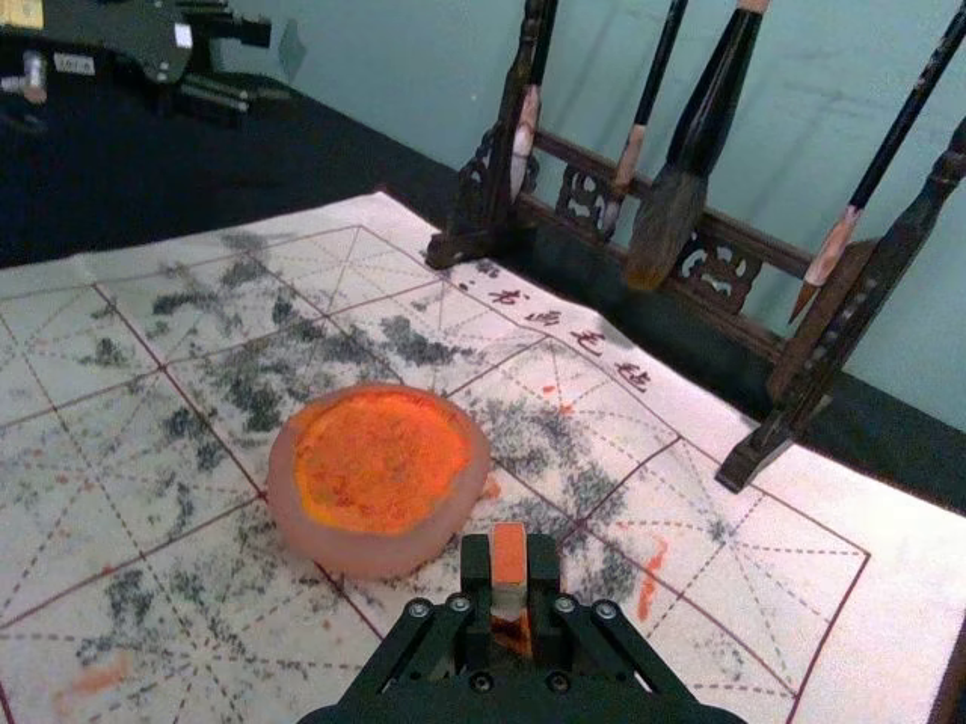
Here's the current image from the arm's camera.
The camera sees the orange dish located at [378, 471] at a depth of 25.9 cm.
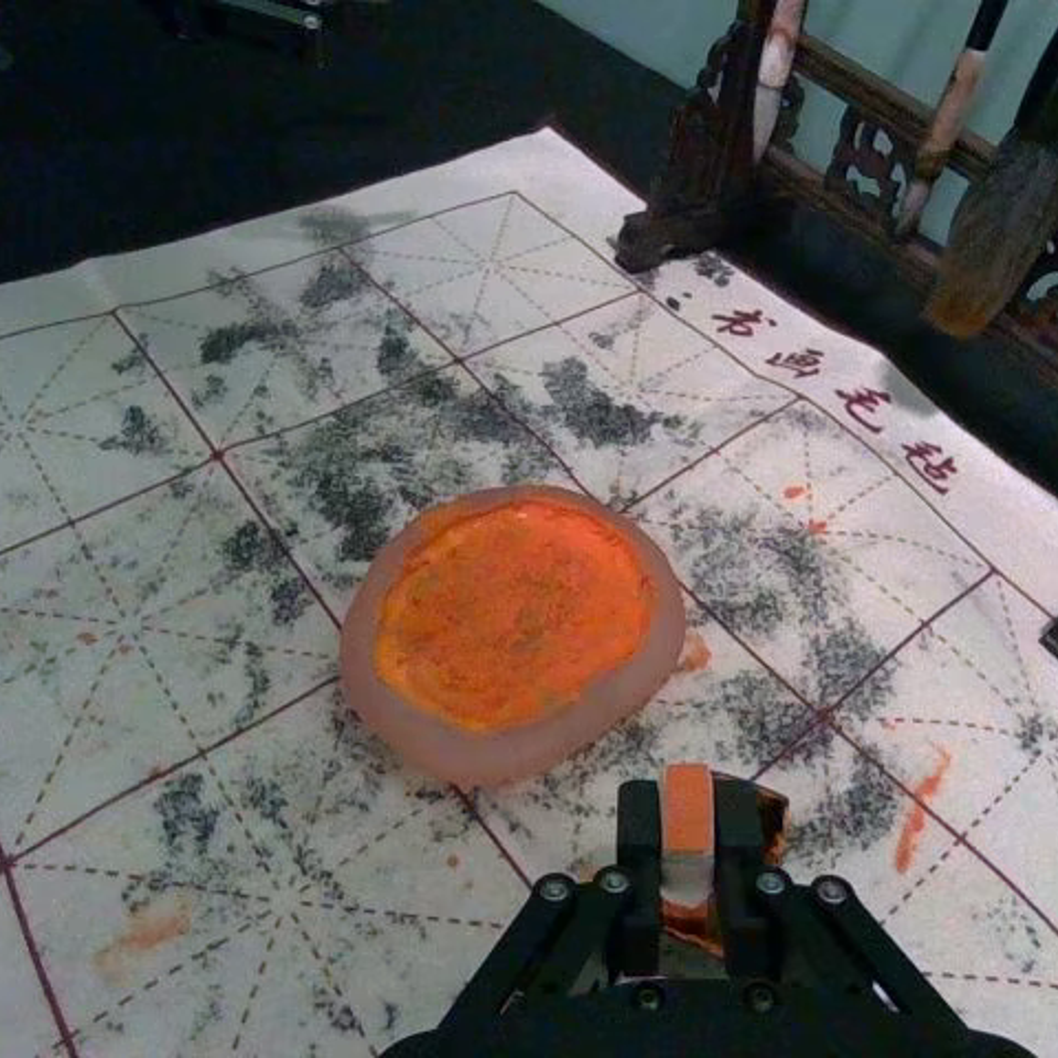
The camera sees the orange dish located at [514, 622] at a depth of 26.0 cm.
